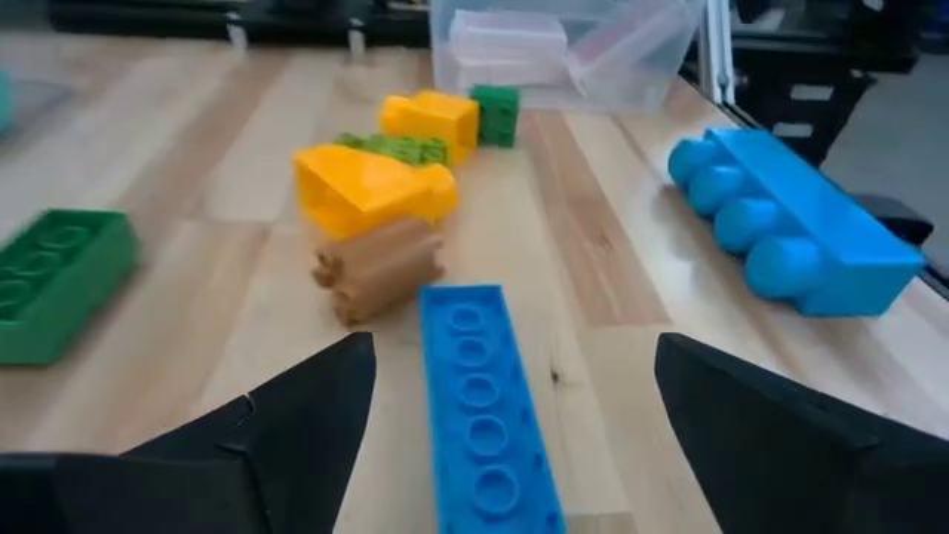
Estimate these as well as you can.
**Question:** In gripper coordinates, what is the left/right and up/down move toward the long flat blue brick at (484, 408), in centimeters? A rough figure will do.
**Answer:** left 1 cm and down 4 cm

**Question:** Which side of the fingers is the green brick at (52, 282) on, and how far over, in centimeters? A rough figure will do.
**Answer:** left 16 cm

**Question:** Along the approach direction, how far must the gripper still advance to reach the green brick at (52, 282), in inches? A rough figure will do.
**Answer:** 2 in

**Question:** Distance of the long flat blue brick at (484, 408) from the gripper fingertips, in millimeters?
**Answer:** 47 mm

